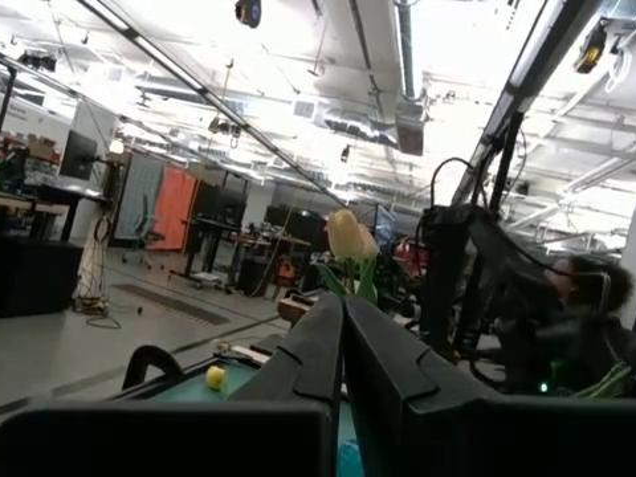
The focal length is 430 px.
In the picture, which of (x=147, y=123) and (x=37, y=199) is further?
(x=147, y=123)

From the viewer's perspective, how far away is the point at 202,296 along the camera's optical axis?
16.170 feet

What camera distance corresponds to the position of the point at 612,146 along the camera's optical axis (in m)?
4.144

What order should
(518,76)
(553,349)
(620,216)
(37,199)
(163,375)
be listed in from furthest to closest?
(620,216), (37,199), (518,76), (163,375), (553,349)

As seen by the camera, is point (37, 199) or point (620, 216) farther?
point (620, 216)

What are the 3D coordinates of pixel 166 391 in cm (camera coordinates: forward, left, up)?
(63.5, 22.9, -23.0)

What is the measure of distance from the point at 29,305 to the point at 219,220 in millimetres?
2601

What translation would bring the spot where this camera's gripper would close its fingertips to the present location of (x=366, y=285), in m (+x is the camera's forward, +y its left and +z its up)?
(0.318, -0.041, -0.027)

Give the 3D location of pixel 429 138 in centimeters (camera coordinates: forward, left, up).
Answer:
(493.8, -127.2, 114.1)

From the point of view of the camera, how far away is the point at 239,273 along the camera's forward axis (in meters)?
5.441

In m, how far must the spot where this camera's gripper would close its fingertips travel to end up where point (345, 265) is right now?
0.313

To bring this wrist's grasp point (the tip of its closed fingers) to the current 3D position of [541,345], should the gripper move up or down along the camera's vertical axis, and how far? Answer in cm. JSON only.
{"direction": "down", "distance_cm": 10.9}

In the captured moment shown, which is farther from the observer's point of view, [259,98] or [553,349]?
[259,98]

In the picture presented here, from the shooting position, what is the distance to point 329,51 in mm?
4003

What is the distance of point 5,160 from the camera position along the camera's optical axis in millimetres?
3231

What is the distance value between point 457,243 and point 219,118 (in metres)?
4.954

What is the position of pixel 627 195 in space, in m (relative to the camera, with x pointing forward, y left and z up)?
(4.698, -3.345, 0.466)

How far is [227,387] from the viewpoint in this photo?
0.705m

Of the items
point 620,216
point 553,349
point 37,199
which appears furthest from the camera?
point 620,216

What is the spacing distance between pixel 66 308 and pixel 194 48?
2.789m

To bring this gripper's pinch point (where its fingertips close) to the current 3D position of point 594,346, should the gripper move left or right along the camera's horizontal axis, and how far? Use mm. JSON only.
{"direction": "right", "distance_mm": 298}

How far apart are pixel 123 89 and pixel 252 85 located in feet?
4.913

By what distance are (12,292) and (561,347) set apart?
3409mm

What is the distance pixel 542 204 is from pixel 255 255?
346.8cm

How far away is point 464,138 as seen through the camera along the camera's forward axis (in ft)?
15.684

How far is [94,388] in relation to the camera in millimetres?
2275

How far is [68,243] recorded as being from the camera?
3245 mm
